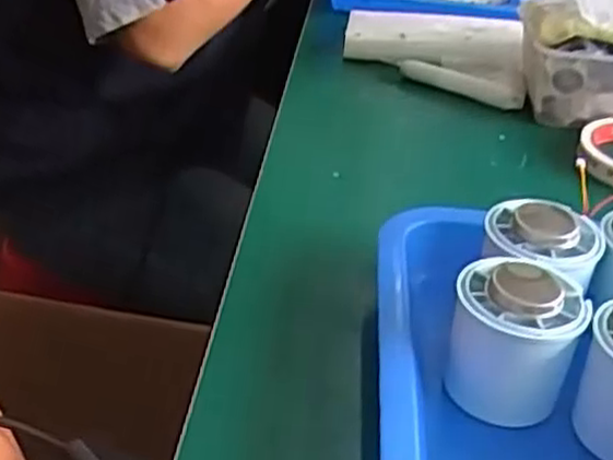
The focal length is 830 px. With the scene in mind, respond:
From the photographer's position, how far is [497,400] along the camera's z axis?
13.71 inches

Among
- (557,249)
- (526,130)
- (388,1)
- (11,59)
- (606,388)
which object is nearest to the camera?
(606,388)

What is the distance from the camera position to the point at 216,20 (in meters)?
0.70

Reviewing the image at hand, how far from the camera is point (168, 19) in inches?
26.41

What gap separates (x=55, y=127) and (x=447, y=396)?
627 millimetres

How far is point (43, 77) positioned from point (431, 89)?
40.0 cm

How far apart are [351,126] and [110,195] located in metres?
0.31

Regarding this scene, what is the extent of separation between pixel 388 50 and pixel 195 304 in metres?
0.37

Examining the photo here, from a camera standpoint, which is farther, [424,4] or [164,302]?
[164,302]

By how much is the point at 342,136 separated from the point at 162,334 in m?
0.30

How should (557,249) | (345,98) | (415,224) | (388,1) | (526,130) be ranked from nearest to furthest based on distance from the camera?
(557,249), (415,224), (526,130), (345,98), (388,1)

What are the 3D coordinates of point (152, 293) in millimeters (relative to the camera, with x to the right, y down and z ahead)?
(-168, 69, 907)

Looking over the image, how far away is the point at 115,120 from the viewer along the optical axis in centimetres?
80.9

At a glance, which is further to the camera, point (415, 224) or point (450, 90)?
point (450, 90)

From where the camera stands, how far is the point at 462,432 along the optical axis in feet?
1.19

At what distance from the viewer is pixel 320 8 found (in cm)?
79.6

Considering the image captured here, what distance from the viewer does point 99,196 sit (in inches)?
34.48

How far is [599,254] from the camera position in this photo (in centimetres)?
37.8

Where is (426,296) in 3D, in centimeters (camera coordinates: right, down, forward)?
(6.2, 3.5, 43.0)

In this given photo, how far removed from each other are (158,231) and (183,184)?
58 mm

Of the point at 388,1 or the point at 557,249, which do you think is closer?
the point at 557,249

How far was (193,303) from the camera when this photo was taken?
89.8cm

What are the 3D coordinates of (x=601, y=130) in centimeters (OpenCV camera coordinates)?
(21.0, -7.1, 58.6)
